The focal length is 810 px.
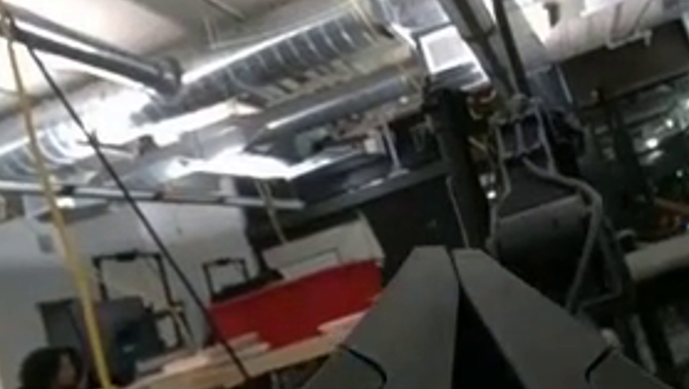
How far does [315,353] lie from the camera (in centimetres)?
240.9

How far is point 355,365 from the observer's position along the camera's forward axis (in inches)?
2.80

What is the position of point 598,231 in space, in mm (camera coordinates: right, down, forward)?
(166, 24, 516)

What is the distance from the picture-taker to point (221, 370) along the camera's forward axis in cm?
251.0

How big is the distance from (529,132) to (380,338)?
61.8 centimetres

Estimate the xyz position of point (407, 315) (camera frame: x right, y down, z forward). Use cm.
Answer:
(0.7, 1.2, 8.2)

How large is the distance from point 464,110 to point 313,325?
1.405 metres

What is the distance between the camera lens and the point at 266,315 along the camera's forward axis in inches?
105.80

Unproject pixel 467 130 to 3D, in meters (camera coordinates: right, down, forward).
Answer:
(0.215, -0.113, 1.388)

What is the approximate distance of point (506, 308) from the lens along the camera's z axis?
85 mm

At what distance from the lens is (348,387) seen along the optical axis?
2.65 inches

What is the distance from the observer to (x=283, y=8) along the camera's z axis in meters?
4.899

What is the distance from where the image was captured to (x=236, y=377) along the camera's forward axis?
247.9 cm

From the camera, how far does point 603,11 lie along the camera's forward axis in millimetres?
5345
